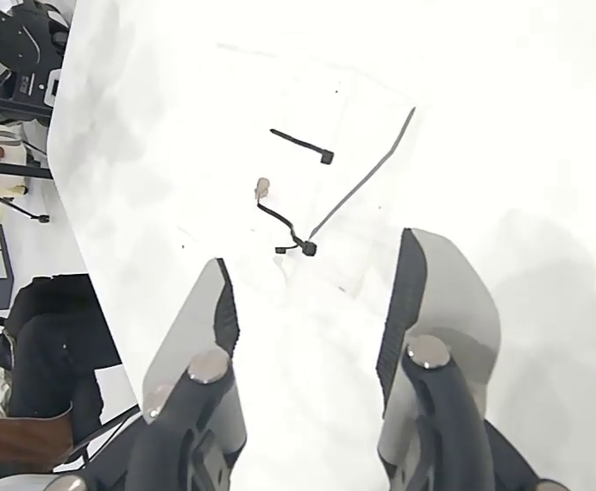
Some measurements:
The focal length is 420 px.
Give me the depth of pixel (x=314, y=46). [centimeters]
20.5 cm

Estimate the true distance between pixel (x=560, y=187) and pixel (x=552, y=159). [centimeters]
0.9 cm

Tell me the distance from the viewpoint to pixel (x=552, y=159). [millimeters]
127 mm

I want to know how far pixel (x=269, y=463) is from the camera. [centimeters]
23.5 cm

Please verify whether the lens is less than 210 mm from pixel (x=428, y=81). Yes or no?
yes

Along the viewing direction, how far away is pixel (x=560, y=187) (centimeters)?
12.6 cm

